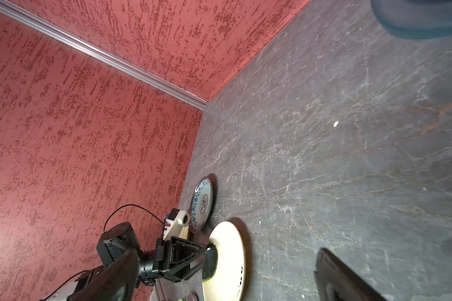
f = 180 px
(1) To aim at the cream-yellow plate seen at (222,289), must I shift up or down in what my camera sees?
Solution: down
